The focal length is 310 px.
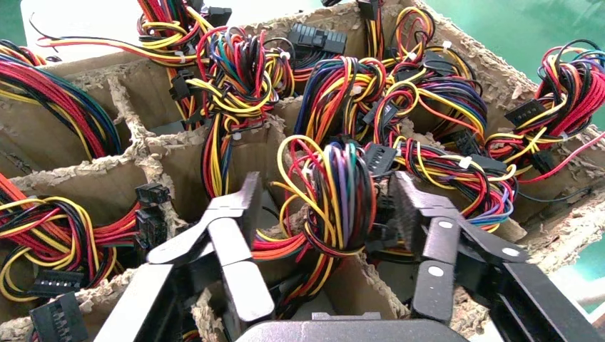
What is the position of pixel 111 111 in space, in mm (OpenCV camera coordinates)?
(-151, -49, 242)

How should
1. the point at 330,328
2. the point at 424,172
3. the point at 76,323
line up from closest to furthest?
the point at 330,328, the point at 76,323, the point at 424,172

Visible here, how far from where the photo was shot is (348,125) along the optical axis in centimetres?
22.2

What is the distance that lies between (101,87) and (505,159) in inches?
11.94

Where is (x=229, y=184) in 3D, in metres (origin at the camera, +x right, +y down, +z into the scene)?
(-0.061, 0.008, 0.254)

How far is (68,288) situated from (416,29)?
34.8 centimetres

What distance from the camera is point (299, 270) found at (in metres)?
0.21

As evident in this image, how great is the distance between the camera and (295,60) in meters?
0.26

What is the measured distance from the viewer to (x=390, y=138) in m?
0.22

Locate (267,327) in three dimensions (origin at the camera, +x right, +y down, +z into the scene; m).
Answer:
(-0.008, 0.032, 0.064)

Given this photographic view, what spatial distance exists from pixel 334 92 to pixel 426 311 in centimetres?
15.7

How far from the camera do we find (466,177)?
19.1 cm

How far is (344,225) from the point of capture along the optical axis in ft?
0.50

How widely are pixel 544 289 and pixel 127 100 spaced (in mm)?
259

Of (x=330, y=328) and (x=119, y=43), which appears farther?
(x=119, y=43)

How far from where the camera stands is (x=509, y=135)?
21.7 cm

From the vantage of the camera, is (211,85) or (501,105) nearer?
(211,85)

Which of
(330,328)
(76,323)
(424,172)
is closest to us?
(330,328)

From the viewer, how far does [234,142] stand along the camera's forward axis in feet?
0.75

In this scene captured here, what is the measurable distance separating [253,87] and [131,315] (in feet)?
0.46

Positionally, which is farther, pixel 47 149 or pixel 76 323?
pixel 47 149

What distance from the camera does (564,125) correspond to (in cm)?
20.3

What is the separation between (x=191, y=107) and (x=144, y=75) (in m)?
0.04
